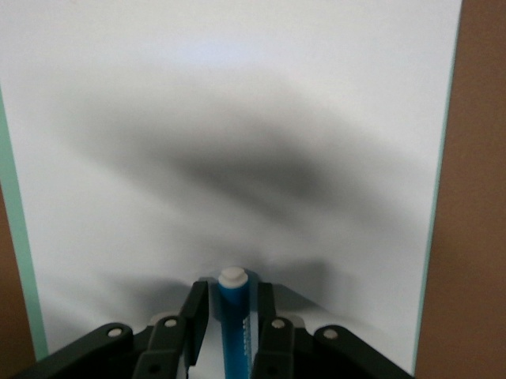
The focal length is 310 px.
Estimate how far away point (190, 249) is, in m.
0.161
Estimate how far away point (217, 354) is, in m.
0.175
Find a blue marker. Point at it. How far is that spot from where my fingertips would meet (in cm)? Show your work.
Where the fingertips would meet: pixel (234, 302), depth: about 16.4 cm
Blue marker: pixel (232, 280), depth: about 15.2 cm
Forward = object depth - fingertip depth = 15.2 - 16.4 = -1.2 cm
Right of the fingertips: about 0.0 cm
Down from the fingertips: about -1.5 cm
Straight-line distance = sqrt(forward^2 + right^2 + down^2) = sqrt((-1.2)^2 + 0.0^2 + (-1.5)^2) = 1.9 cm
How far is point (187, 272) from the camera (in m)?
0.165
